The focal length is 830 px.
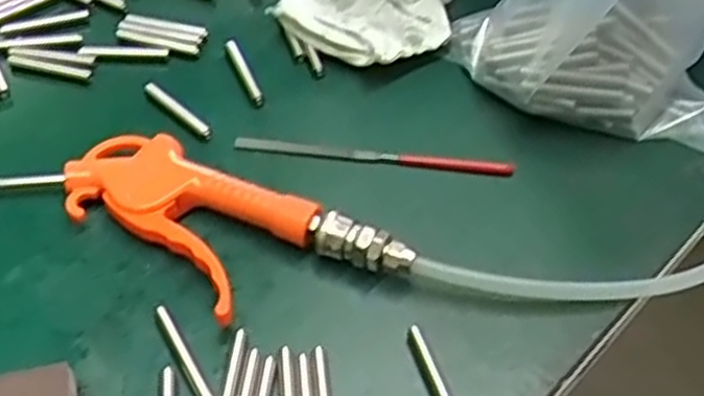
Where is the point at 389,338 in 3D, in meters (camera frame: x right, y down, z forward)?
(0.018, 0.069, 0.407)

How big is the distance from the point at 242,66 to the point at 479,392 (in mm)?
260

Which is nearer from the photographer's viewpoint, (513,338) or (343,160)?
(513,338)

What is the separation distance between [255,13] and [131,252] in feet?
0.69

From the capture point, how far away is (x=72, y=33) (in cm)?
54.3

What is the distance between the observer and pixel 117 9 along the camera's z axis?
1.847 ft

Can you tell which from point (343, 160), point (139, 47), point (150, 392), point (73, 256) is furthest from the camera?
point (139, 47)

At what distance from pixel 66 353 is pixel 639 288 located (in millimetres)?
283

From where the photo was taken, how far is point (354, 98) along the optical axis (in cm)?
52.7

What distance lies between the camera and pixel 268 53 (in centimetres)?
54.2

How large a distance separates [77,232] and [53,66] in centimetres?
14.0

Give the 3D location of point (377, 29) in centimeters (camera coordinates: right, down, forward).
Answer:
(1.6, -10.7, 52.7)

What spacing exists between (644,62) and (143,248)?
31.0 cm

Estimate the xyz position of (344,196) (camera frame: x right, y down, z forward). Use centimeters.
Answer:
(-0.5, -0.1, 49.3)

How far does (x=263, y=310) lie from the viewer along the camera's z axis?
413 mm

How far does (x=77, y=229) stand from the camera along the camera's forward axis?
442 mm

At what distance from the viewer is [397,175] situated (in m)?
0.49

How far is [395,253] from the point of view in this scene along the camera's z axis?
16.29 inches

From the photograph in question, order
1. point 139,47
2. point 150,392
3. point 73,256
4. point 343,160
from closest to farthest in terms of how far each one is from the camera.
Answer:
point 150,392 → point 73,256 → point 343,160 → point 139,47

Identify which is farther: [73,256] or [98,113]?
[98,113]

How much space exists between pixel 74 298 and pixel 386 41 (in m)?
0.25

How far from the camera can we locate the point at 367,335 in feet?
1.34

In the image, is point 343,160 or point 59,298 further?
point 343,160
